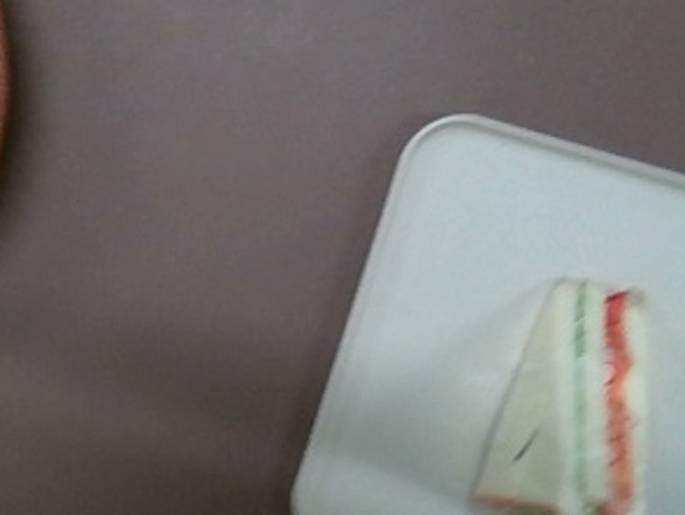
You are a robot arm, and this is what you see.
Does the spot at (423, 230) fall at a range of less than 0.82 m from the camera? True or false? True.
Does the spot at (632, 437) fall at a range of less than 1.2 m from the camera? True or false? True.
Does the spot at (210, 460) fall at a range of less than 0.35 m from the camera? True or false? False.
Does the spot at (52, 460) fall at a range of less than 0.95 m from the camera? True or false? True.
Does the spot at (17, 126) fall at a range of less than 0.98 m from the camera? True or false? True.
